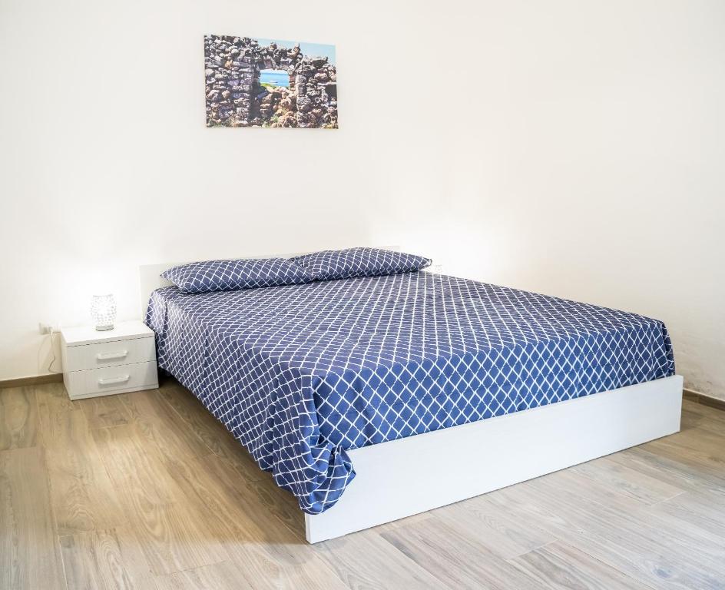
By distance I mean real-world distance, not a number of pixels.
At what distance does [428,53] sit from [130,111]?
199 cm

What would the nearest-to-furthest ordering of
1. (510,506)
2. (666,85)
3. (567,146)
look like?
(510,506) < (666,85) < (567,146)

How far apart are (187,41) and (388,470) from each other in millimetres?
2772

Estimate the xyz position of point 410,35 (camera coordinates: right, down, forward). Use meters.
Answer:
(0.31, -1.69, 4.43)

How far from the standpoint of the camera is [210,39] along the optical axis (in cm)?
377

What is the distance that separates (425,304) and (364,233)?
1442mm

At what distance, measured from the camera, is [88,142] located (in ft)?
11.7

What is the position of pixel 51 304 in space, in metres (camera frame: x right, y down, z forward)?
(-1.62, 0.05, 3.55)

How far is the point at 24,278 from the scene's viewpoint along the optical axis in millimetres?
3475

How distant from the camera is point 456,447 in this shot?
2.15m

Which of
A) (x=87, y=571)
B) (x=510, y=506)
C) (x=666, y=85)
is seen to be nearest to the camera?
(x=87, y=571)

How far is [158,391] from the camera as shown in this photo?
3.45m

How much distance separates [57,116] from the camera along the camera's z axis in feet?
11.4

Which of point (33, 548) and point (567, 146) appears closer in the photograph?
point (33, 548)

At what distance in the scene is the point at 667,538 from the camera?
1939mm

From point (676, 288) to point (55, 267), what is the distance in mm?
3103

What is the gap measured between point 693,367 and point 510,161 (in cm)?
171

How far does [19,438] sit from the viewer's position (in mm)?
2803

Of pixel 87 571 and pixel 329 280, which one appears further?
pixel 329 280

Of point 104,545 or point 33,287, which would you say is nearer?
point 104,545

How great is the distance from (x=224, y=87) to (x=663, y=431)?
284 centimetres

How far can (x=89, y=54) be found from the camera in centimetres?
351

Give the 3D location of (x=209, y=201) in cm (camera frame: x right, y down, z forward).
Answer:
(-88, -53, 390)
